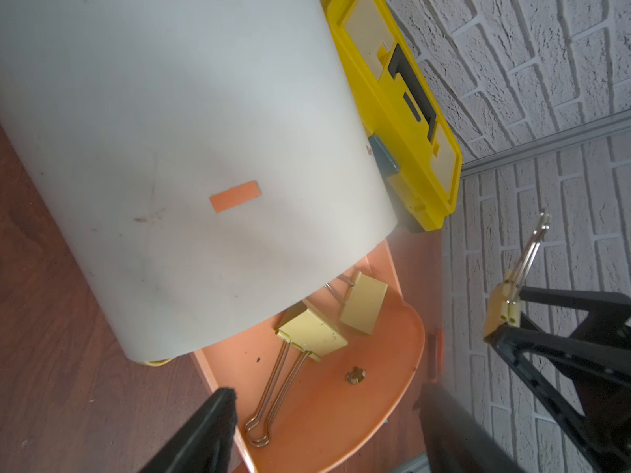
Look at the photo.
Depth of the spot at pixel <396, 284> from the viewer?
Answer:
27.1 cm
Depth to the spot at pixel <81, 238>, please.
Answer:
14.4 cm
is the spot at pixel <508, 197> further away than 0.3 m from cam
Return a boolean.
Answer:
True
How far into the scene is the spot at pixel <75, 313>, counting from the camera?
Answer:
27.1 cm
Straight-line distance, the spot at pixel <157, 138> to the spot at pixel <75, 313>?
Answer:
24.5 cm
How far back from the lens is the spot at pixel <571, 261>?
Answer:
57.9 cm
